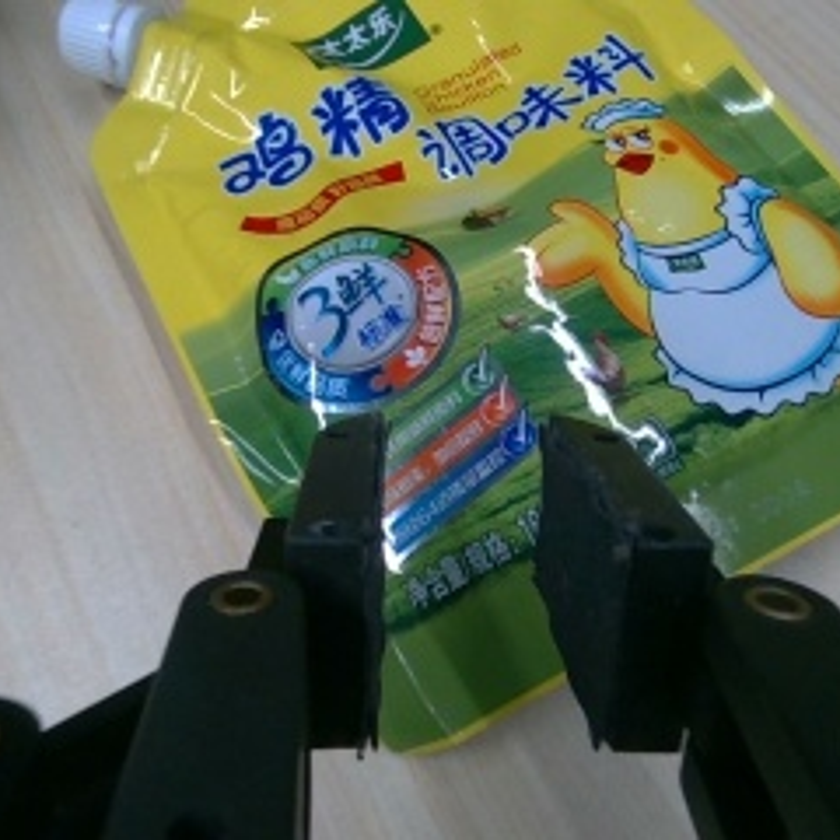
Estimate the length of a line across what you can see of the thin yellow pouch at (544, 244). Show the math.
Real size ≈ 14.3 cm
Opposite edges: (217, 432), (783, 109)
Size in pixels = sqrt((783 - 217)^2 + (432 - 109)^2) = 652 px
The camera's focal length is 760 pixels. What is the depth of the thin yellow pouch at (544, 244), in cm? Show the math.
Depth = focal length * real size / size in pixels = 760 * 14.3 / 652 = 16.7 cm
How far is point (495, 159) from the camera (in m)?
0.164
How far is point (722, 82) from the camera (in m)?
0.173
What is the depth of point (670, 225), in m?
0.149
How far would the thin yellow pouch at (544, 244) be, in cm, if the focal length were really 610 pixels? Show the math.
Depth = focal length * real size / size in pixels = 610 * 14.3 / 652 = 13.4 cm
